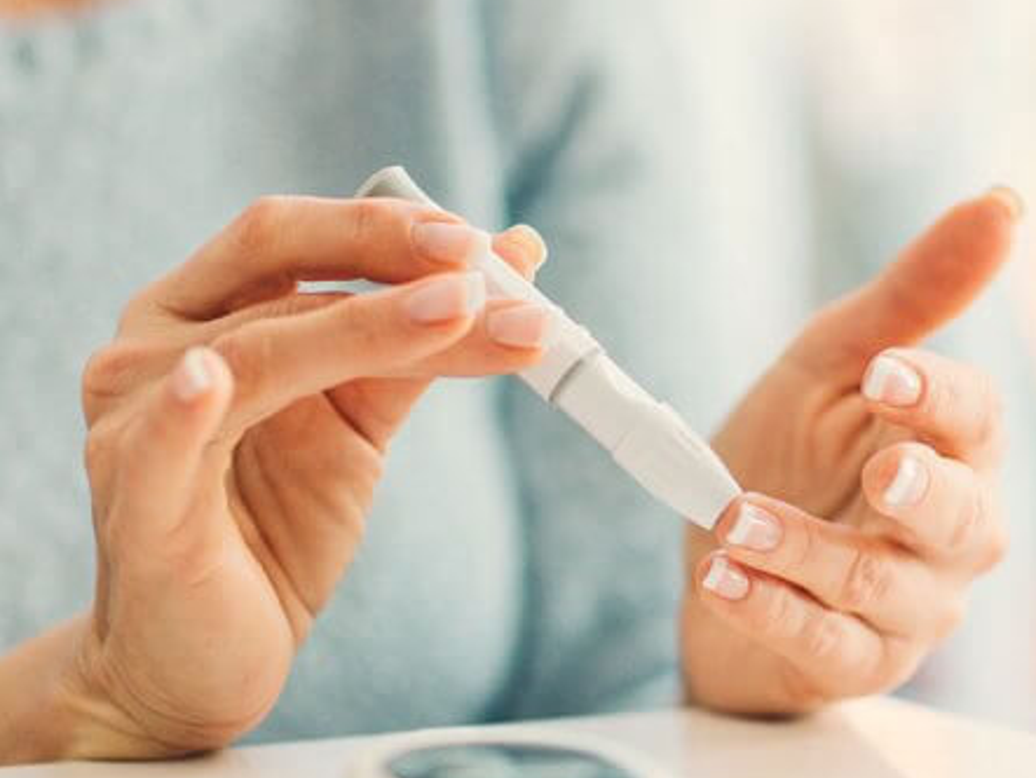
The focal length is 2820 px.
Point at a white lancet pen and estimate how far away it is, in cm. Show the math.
Position in the image: (601, 392)
Edges: (380, 172), (718, 514)
Size in the image = sqrt((718 - 380)^2 + (514 - 172)^2) = 481 px
Physical size ≈ 12.1 cm
Depth = focal length * physical size / size in the image = 2820 * 12.1 / 481 = 70.9 cm
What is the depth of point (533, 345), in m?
0.685
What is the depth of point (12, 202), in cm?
99.3
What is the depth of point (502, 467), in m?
1.026
